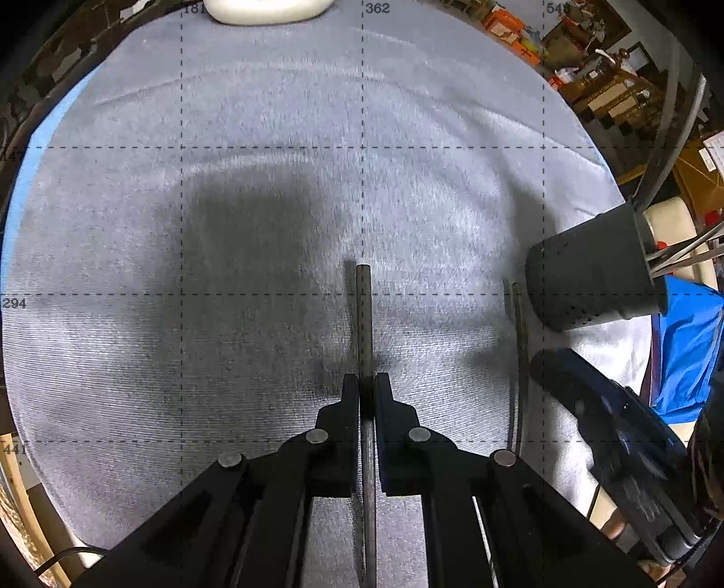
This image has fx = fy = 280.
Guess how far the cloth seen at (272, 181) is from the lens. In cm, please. about 13.6 centimeters
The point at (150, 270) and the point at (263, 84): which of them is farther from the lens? the point at (263, 84)
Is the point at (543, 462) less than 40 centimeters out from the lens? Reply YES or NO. YES
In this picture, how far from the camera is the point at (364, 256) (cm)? about 14.5 centimeters
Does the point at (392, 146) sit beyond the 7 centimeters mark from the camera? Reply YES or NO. YES
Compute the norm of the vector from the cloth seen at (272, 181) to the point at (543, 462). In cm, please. about 28.0 centimeters
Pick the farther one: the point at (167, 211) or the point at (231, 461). the point at (167, 211)
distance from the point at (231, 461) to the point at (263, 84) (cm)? about 22.7 centimeters
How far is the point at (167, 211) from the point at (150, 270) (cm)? about 3.3 centimeters
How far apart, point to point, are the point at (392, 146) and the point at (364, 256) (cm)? about 8.7 centimeters
